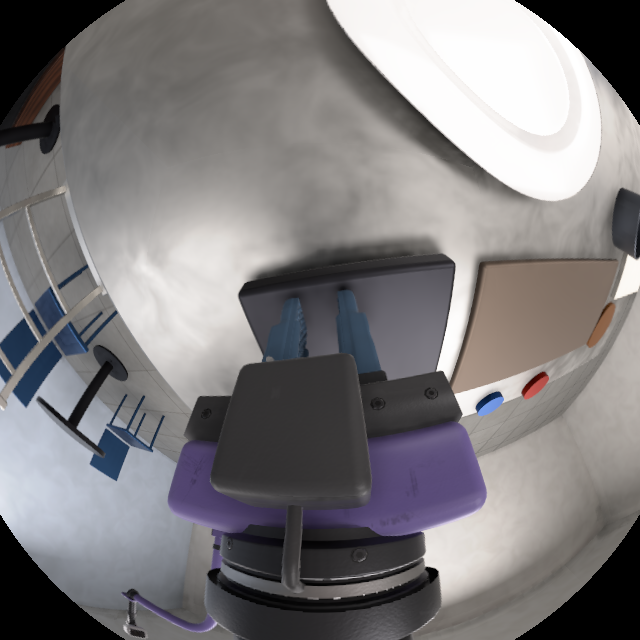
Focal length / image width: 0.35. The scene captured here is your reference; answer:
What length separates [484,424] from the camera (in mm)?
2019

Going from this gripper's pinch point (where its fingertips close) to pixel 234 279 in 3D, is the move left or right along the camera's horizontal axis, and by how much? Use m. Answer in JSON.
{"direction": "left", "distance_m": 0.068}

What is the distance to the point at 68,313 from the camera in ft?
1.172

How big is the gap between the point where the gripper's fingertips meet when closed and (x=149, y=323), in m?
0.185

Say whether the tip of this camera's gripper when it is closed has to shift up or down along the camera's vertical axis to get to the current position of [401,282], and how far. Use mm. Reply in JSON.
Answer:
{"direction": "up", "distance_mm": 19}

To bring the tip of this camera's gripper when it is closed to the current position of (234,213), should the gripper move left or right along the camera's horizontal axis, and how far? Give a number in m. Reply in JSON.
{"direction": "left", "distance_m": 0.060}

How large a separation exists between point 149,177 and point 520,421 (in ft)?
13.641

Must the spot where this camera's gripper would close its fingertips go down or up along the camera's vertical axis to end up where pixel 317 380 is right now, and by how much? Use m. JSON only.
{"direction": "down", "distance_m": 0.020}

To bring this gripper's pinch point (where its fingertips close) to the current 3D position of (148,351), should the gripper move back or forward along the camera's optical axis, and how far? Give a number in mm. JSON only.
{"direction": "forward", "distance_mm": 58}

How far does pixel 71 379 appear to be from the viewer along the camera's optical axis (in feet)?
4.882

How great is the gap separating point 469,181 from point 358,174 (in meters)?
0.085

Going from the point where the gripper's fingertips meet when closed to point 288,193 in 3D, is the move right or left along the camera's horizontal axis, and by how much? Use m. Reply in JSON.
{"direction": "left", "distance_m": 0.022}

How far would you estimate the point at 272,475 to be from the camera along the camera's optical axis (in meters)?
0.033

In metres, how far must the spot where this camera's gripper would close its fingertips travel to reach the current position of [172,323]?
0.152

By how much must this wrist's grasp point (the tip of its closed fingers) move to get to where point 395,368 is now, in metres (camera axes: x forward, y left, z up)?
(0.036, -0.068, -0.050)

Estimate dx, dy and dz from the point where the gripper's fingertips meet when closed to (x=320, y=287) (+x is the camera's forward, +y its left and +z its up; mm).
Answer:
(-11, 1, 15)

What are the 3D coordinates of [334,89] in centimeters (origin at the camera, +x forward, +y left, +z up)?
(8.8, -0.9, 14.4)

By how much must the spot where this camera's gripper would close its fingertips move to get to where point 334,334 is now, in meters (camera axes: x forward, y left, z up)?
(0.012, -0.010, -0.017)

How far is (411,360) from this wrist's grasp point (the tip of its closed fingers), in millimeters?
96

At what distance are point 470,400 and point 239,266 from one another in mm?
354
